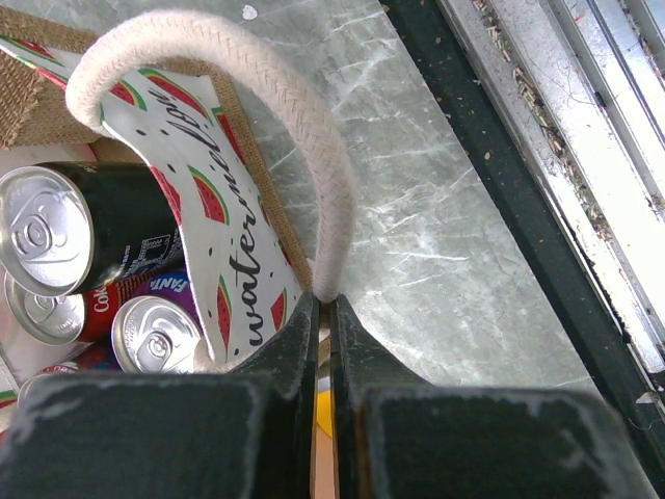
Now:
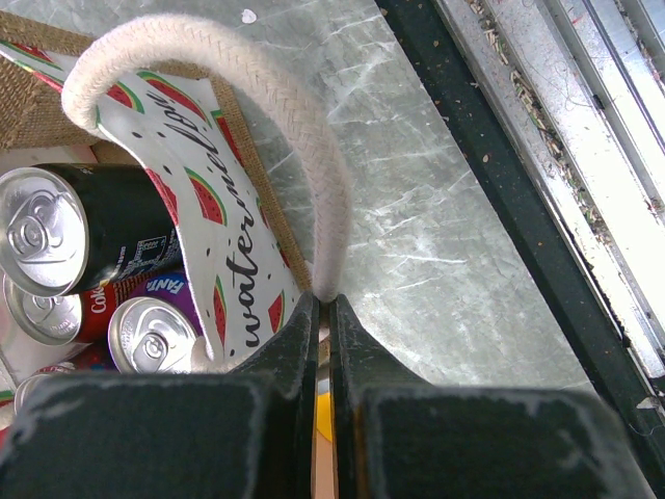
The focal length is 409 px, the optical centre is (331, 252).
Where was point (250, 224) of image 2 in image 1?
[252, 222]
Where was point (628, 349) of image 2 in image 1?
[627, 345]
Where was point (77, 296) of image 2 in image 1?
[80, 296]
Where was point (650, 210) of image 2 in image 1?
[651, 207]
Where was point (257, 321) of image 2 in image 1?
[260, 320]
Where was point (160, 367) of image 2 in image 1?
[164, 366]
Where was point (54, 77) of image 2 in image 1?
[57, 73]
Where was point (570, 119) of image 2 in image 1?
[572, 116]
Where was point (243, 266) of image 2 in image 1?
[246, 265]
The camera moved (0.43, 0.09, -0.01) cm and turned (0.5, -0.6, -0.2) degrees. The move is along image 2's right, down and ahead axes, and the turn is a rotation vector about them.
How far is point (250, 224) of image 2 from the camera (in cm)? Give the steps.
Match in image 1: (252, 222)
Lens distortion: small
Corrected for the turn = (252, 222) rotated by (-0.5, 0.6, 0.2) degrees = (257, 225)
Parallax in x = 257 - 250 = 7 px, too small to triangulate
Depth ≈ 20.2 cm
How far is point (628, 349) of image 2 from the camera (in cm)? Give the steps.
Match in image 1: (627, 345)
Lens distortion: small
Corrected for the turn = (627, 345) rotated by (-0.5, 0.6, 0.2) degrees = (634, 351)
Parallax in x = 634 - 628 = 6 px, too small to triangulate
Depth ≈ 25.2 cm
